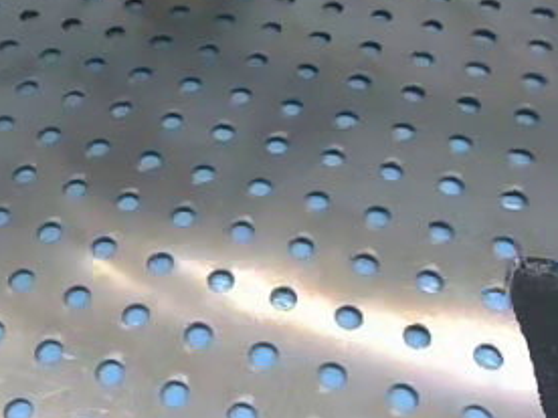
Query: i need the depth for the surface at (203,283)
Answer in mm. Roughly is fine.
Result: That's 196mm.
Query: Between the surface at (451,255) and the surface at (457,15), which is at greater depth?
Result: I'd go with the surface at (457,15).
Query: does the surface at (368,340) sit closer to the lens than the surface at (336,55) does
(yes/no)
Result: Yes.
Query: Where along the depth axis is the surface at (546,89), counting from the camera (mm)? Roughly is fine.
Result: 246mm, roughly.
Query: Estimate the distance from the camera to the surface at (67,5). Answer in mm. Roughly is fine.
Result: Maybe 260mm.
